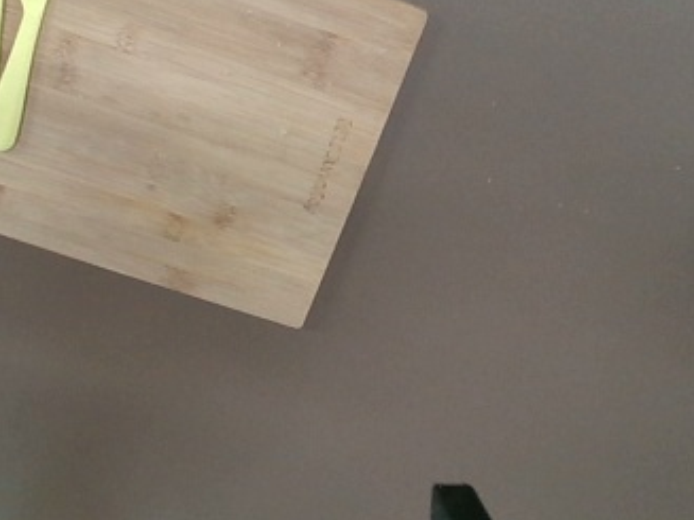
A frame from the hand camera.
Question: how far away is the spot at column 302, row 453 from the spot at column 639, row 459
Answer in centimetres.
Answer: 26.5cm

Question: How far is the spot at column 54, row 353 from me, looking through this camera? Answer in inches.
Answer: 23.0in

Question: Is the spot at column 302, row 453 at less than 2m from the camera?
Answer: yes

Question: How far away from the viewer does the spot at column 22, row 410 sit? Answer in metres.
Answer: 0.597m

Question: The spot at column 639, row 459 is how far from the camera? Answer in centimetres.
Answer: 68.8cm

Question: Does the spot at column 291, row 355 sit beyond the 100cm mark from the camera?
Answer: no

